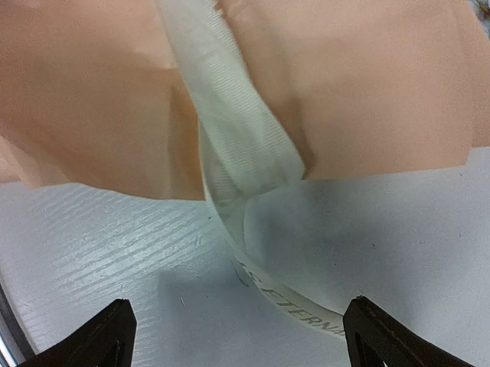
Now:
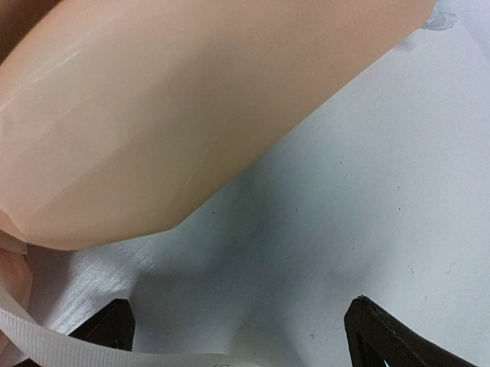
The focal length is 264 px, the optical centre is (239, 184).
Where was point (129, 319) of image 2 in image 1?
on the gripper
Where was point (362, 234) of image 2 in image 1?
[425, 173]
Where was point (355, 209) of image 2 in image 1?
[423, 151]
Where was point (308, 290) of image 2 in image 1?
[376, 199]
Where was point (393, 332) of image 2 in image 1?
on the gripper
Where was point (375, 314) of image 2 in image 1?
on the gripper
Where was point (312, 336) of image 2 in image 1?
[369, 242]
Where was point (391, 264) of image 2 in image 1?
[443, 212]
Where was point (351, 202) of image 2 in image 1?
[421, 145]
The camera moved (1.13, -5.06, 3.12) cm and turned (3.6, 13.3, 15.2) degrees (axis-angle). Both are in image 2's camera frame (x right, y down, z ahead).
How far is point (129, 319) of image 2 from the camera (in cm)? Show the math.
Match in image 1: it moves with the camera, so can't triangulate
Estimated depth: about 9.5 cm
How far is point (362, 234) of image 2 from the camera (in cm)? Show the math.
Match in image 1: (425, 173)
Lens distortion: too large to triangulate
Estimated depth: about 13.1 cm
